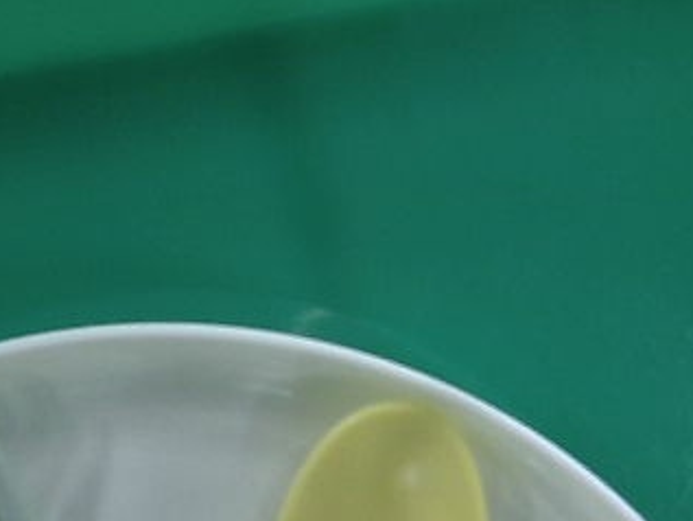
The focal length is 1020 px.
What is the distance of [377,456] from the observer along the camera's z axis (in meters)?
0.153

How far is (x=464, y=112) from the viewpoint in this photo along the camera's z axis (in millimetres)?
159

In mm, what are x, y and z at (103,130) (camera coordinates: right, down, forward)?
(-37, -20, 155)

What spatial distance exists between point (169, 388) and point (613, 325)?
7.0 centimetres

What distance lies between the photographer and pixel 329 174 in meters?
0.158

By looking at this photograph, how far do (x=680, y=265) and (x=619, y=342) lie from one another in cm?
1.5

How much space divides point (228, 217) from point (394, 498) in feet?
0.164

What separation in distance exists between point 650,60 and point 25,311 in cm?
10.4

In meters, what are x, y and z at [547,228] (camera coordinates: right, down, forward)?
(0.031, -0.005, 0.162)

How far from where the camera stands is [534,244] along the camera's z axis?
0.530 feet

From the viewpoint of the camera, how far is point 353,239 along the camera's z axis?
0.523 feet

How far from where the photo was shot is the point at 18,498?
15.3cm

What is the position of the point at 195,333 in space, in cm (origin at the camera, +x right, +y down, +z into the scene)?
(-2.1, 1.0, 14.1)

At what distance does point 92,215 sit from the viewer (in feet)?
0.511

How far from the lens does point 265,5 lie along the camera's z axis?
0.494 ft

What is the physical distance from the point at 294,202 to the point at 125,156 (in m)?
0.027

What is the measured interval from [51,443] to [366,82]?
0.240 ft

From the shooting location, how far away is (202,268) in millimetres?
158
